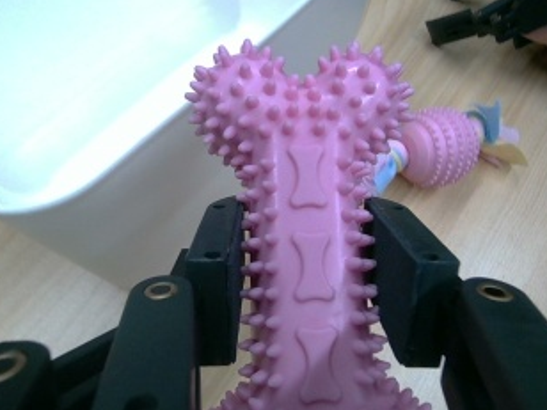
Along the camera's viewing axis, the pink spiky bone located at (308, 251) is 79 millimetres out.
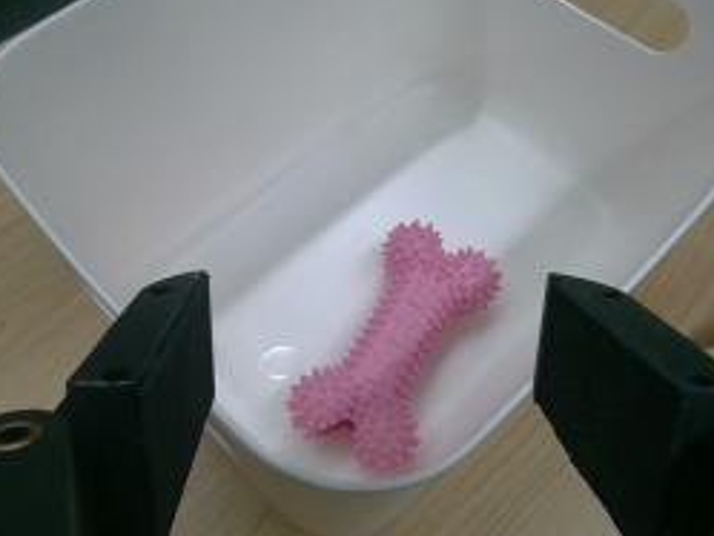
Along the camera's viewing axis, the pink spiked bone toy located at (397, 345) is 266 millimetres out.
